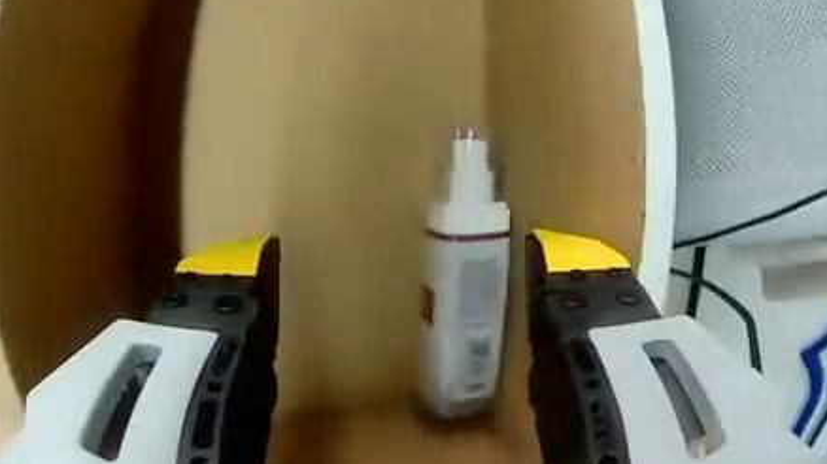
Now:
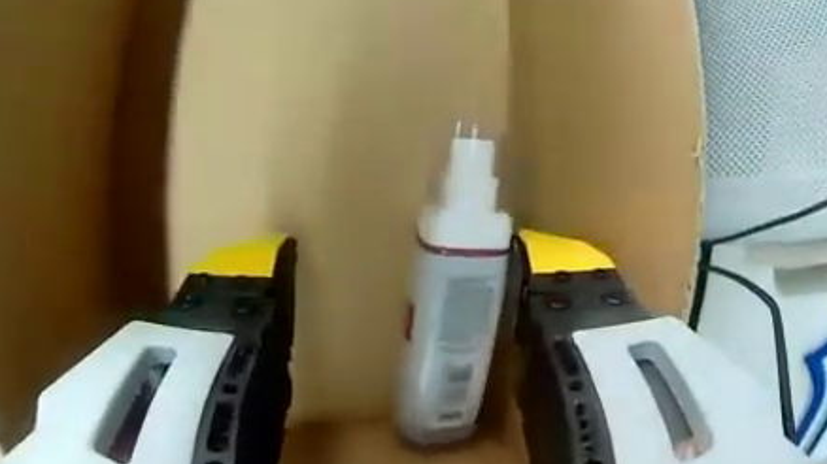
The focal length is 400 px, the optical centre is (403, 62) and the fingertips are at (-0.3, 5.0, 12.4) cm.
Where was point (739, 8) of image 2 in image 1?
[718, 16]
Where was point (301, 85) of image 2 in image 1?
[303, 97]
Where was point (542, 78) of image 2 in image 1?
[519, 88]
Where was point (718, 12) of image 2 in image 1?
[698, 20]
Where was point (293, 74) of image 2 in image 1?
[296, 87]
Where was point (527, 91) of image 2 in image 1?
[507, 99]
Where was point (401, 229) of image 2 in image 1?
[407, 224]
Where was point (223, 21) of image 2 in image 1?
[230, 39]
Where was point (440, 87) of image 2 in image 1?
[430, 96]
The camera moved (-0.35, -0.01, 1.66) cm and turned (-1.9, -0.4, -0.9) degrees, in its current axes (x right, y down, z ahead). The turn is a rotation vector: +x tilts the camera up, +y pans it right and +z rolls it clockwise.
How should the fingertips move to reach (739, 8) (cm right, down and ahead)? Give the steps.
In image 1: (718, 16)
Lens distortion: too large to triangulate
Estimated depth ≈ 19.9 cm
Right of the camera ≈ 23.0 cm
Down from the camera ≈ -3.7 cm
Offset = (right, down, depth) − fingertips = (23.0, -3.7, 19.9) − (-0.3, 5.0, 12.4) = (23.3, -8.7, 7.5) cm
Is that point where the fingertips would close? no
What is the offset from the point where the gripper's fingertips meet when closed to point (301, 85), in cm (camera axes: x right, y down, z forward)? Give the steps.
In image 1: (303, 97)
Lens distortion: small
Corrected for the turn = (303, 97) rotated by (1.9, 0.4, 0.9) degrees = (306, 82)
Parallax in x = 306 − 301 = 5 px, too small to triangulate
Estimated depth ≈ 13.6 cm
Right of the camera = (x − centre x) × depth / focal length = (301 − 403) × 13.6 / 400 = -3.5 cm
Down from the camera = (y − centre y) × depth / focal length = (85 − 62) × 13.6 / 400 = 0.8 cm
Offset = (right, down, depth) − fingertips = (-3.5, 0.8, 13.6) − (-0.3, 5.0, 12.4) = (-3.2, -4.2, 1.2) cm
Is that point where the fingertips would close? no
